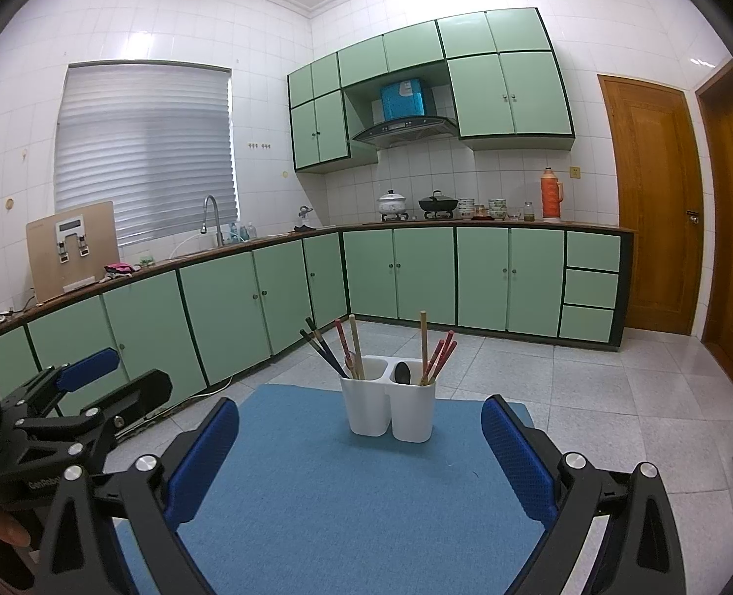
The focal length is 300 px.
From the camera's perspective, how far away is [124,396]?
0.332 feet

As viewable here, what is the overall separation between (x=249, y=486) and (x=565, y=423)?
1.25m

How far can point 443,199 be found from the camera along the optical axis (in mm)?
2090

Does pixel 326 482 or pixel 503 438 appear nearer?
pixel 503 438

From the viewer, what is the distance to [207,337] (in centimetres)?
148.7

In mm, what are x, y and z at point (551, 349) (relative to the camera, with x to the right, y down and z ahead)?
(1193, 320, 1661)

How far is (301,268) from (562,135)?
1985mm

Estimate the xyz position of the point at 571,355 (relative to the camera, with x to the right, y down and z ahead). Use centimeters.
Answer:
(128.7, 34.5, 154.7)

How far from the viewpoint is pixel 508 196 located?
2108 mm

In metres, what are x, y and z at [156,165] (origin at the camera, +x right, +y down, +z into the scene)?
(-1.407, -0.914, 1.534)

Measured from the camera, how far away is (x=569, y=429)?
3.199 feet

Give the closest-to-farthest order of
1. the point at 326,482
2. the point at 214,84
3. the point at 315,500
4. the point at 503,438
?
the point at 503,438 → the point at 315,500 → the point at 326,482 → the point at 214,84

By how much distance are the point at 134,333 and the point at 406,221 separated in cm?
191.8

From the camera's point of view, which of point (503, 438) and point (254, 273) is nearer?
point (503, 438)

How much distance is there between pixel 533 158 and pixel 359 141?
1389 mm

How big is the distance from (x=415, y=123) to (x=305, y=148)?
107.8cm

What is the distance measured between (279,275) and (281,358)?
21.92 inches

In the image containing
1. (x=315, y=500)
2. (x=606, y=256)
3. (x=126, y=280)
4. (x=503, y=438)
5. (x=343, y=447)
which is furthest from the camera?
(x=606, y=256)

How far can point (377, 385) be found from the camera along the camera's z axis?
433 millimetres

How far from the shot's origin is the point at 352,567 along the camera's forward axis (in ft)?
0.79

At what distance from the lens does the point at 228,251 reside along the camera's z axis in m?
1.56

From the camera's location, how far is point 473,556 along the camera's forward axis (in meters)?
0.23
